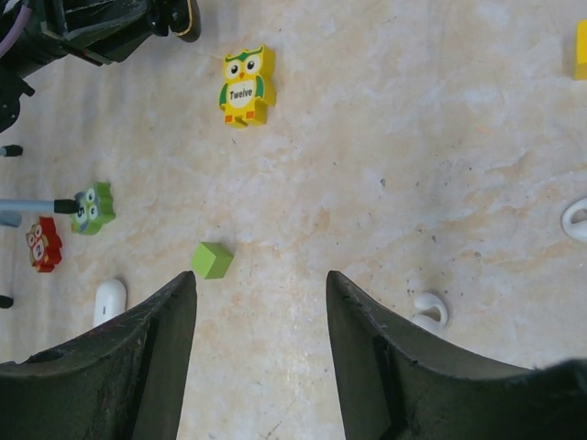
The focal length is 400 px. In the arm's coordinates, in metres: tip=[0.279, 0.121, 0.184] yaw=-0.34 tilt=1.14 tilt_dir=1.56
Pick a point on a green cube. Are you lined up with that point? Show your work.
Green cube: pixel (213, 258)
Where the gripper would land if lowered straight down: (399, 284)
Gap right in the picture ~ -0.158 m
Gap up in the picture ~ 0.024 m
Picture right, in the arm's axes = (cos(yaw), sin(yaw)) = (cos(-0.34), sin(-0.34)) = (0.943, -0.333)
Picture up, in the arm's axes = (-sin(yaw), cos(yaw)) = (0.333, 0.943)
Move = gap right * picture right + gap up * picture up = -0.158 * (0.943, -0.333) + 0.024 * (0.333, 0.943) = (-0.141, 0.075) m
Goal = tip + move = (0.279, 0.121) + (-0.141, 0.075) = (0.138, 0.196) m
Length of the move = sqrt((-0.141)**2 + 0.075**2) = 0.160 m
Lined up (within 0.02 m)? 0.160 >= 0.02, so no
